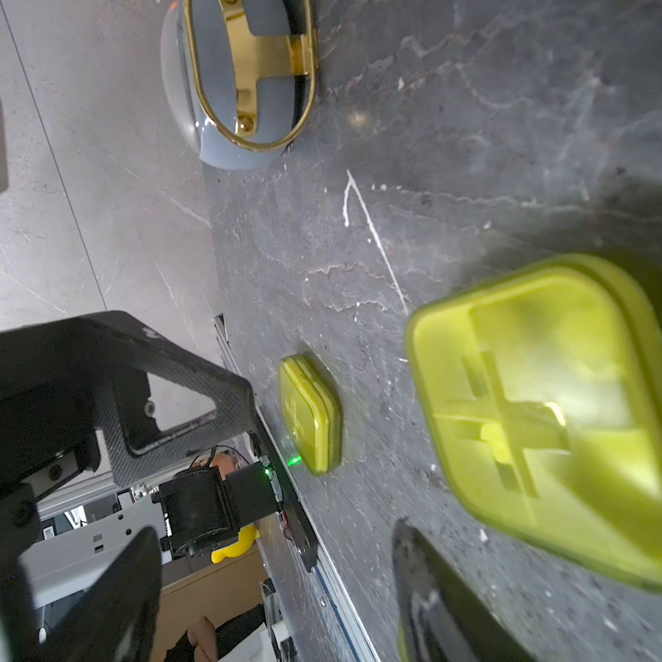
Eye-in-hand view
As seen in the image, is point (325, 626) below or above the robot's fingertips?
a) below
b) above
a

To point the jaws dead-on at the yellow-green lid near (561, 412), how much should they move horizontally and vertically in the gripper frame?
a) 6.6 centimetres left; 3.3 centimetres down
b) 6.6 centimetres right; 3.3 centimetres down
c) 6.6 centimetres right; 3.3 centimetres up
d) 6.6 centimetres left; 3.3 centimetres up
c

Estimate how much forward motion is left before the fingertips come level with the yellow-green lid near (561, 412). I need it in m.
0.009 metres

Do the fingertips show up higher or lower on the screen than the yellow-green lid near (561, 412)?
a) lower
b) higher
a

